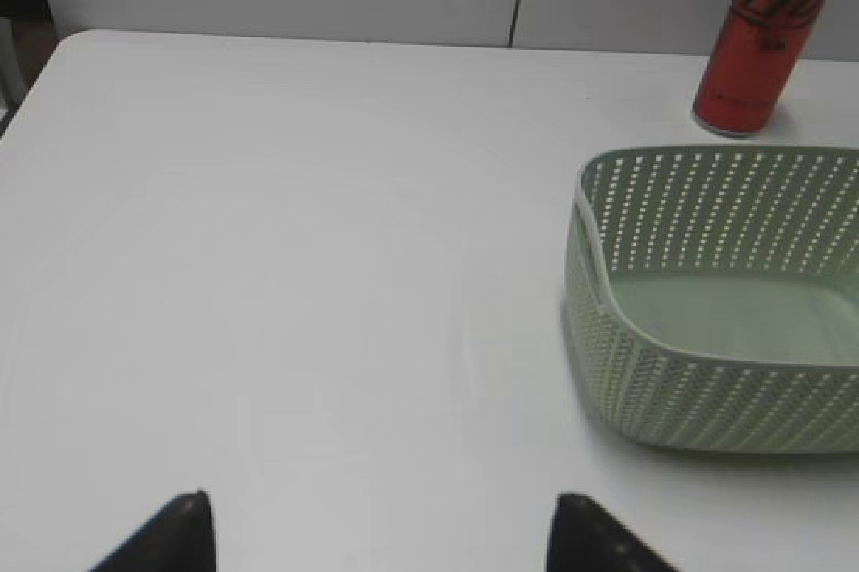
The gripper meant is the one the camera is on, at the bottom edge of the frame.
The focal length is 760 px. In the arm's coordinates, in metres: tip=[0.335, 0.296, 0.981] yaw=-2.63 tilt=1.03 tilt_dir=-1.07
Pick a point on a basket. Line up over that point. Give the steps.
Basket: pixel (712, 259)
Spot straight below the gripper: below the picture
Gap right in the picture: about 0.223 m
Gap up in the picture: about 0.307 m
Picture right, in the arm's axes = (cos(yaw), sin(yaw)) = (cos(-2.63), sin(-2.63)) = (-0.872, -0.490)
Picture up, in the arm's axes = (-sin(yaw), cos(yaw)) = (0.490, -0.872)
Move = gap right * picture right + gap up * picture up = 0.223 * (-0.872, -0.490) + 0.307 * (0.490, -0.872) = (-0.044, -0.377) m
New position = tip + move = (0.335, 0.296) + (-0.044, -0.377) = (0.291, -0.081) m
Distance to move = sqrt((-0.044)^2 + (-0.377)^2) = 0.380 m
Lined up to begin with (within 0.02 m)? 0.380 >= 0.02, so no
